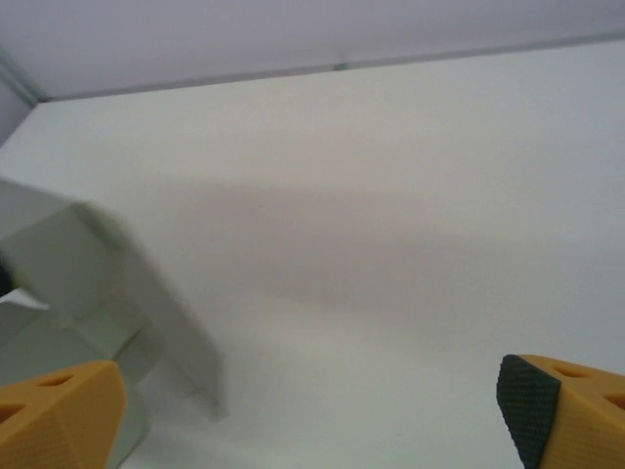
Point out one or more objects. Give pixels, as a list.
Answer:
- blurred card [88, 274]

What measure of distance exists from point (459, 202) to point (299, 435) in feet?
0.796

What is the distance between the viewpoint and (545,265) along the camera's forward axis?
0.304m

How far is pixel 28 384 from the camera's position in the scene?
0.078 m

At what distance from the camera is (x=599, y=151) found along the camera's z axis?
34.9 cm

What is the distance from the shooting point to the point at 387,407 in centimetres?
27.5

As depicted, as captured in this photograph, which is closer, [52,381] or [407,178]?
[52,381]

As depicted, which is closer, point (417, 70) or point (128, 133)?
point (417, 70)

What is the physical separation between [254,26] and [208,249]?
0.331 m

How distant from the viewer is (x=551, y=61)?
1.417 feet

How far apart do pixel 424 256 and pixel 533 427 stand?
25.9cm

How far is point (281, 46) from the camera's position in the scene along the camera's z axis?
540mm

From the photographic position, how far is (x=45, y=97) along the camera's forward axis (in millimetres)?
743

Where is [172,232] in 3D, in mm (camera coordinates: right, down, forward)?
(-160, -2, 427)

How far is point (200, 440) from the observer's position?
0.294m

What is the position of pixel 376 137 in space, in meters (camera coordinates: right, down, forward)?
(0.070, -0.109, 0.432)

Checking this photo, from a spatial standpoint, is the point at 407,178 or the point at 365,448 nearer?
the point at 365,448

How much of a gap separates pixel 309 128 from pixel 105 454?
0.423 meters
